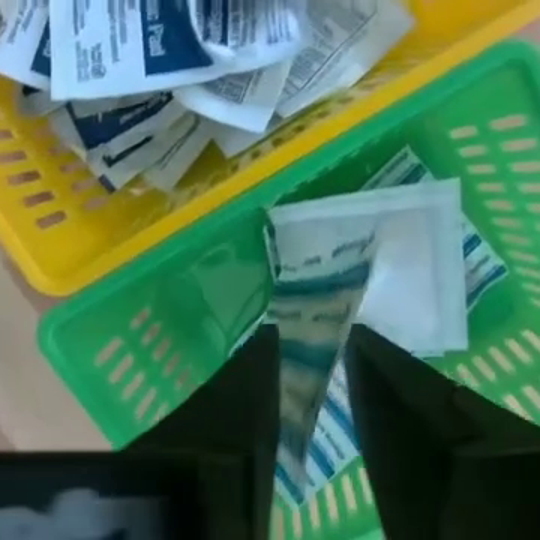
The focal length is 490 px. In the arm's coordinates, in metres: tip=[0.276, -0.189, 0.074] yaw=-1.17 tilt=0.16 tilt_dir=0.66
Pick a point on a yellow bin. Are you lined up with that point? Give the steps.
Yellow bin: at (77, 246)
Going straight down, the gripper lands at: (314, 288)
Offset right in the image ~ -0.071 m
Offset up in the image ~ 0.017 m
Image right, in the arm's axes = (cos(yaw), sin(yaw)) = (cos(-1.17), sin(-1.17)) = (0.390, -0.921)
Image up, in the arm's axes = (-sin(yaw), cos(yaw)) = (0.921, 0.390)
Move = offset right * image right + offset up * image up = -0.071 * (0.390, -0.921) + 0.017 * (0.921, 0.390) = (-0.012, 0.072) m
Target = tip + move = (0.276, -0.189) + (-0.012, 0.072) = (0.264, -0.117) m
Length of the move = sqrt((-0.012)**2 + 0.072**2) = 0.073 m
Lined up (within 0.02 m)? 0.073 >= 0.02, so no
